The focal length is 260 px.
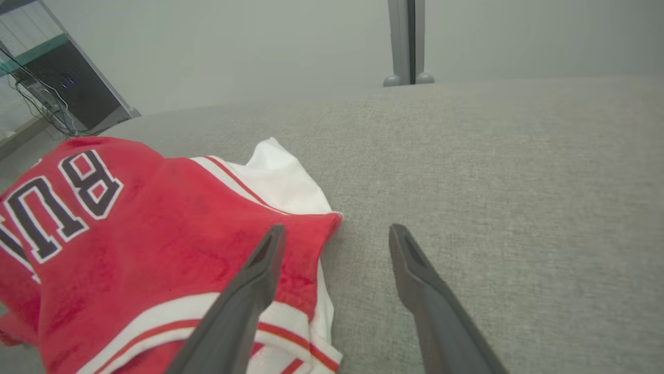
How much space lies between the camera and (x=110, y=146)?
6.87 inches

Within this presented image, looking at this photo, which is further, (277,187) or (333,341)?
(277,187)

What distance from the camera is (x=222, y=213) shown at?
0.132 meters

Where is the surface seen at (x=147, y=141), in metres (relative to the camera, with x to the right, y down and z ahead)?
(-0.261, -0.096, 0.358)

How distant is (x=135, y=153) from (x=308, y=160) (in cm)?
12.5

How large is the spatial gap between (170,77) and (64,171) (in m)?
0.815

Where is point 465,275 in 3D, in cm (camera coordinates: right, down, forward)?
(6.7, 3.4, 12.8)

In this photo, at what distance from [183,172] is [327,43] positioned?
561mm

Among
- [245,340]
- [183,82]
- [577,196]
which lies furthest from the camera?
[183,82]

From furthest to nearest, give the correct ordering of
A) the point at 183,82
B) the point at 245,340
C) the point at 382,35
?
the point at 183,82 → the point at 382,35 → the point at 245,340

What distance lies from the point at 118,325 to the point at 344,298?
0.105 m

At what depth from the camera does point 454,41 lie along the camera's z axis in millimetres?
498

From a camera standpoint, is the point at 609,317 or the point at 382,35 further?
the point at 382,35

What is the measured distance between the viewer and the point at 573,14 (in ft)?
1.325

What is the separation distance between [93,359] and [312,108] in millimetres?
284

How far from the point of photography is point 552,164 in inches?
6.36

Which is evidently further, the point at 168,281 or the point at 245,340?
the point at 168,281

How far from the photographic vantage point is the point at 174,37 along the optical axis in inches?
26.52

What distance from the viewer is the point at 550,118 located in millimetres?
195

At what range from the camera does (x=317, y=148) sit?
233 mm

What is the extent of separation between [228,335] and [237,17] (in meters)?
0.740

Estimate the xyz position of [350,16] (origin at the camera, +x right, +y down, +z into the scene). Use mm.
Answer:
(41, -399, 521)

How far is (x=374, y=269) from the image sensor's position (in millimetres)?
141
